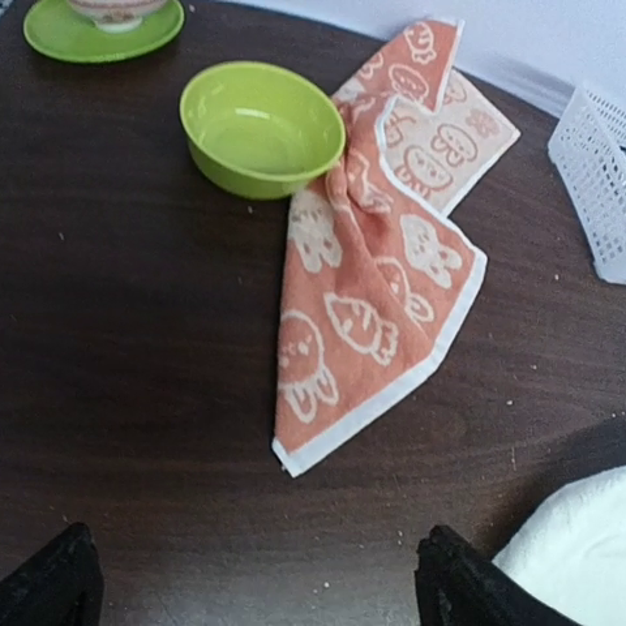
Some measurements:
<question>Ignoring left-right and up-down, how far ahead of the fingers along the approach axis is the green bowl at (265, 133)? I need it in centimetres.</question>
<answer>Approximately 27.8 centimetres.</answer>
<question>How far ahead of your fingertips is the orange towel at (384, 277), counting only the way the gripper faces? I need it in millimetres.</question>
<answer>Approximately 224 millimetres.</answer>
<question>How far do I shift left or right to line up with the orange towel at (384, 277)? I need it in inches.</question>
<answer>3.4 inches right.</answer>
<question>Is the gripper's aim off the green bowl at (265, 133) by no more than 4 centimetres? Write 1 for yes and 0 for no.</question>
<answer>0</answer>
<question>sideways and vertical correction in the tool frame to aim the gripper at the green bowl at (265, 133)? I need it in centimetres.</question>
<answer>0.4 centimetres right, then 9.1 centimetres up.</answer>
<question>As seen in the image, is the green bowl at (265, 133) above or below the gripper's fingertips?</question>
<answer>Above.</answer>
